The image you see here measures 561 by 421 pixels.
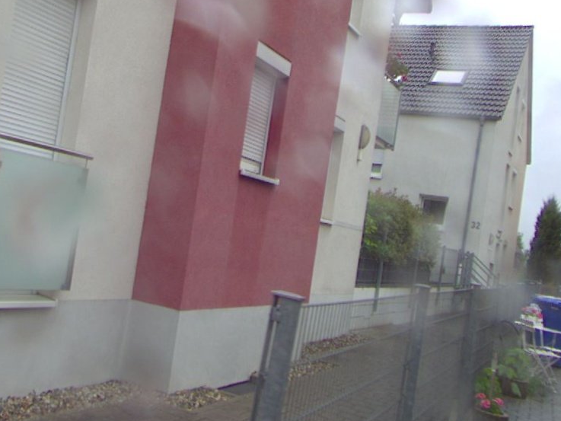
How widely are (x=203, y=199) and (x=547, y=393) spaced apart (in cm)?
512

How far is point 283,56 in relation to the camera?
793cm

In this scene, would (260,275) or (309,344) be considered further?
(309,344)

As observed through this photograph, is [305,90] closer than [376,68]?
Yes

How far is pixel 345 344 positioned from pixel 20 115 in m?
7.81

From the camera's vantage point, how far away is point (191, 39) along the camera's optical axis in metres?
6.74

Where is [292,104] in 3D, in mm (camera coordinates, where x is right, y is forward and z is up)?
(110, 8270, 1108)

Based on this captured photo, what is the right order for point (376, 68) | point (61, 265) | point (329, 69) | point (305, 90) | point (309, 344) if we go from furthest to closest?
point (376, 68) → point (309, 344) → point (329, 69) → point (305, 90) → point (61, 265)

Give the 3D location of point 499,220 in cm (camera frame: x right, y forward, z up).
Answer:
(757, 2800, -30)

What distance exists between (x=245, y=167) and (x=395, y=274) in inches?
356

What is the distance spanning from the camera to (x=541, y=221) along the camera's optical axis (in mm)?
35971

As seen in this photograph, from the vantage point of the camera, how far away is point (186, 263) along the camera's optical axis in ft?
21.6

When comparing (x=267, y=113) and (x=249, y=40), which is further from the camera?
(x=267, y=113)

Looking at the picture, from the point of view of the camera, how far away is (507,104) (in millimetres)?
25532

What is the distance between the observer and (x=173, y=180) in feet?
22.0

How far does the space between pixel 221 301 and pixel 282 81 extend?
8.00ft

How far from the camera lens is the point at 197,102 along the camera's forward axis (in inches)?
262

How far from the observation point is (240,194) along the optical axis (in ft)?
24.2

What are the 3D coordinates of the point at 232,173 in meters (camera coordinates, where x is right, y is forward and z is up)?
(-0.47, 7.16, 0.34)

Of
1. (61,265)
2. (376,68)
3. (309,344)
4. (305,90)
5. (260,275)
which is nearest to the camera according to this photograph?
(61,265)

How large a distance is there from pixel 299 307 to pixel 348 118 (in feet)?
11.7

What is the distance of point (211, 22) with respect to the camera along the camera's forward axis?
6.69m

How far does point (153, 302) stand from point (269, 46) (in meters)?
2.74
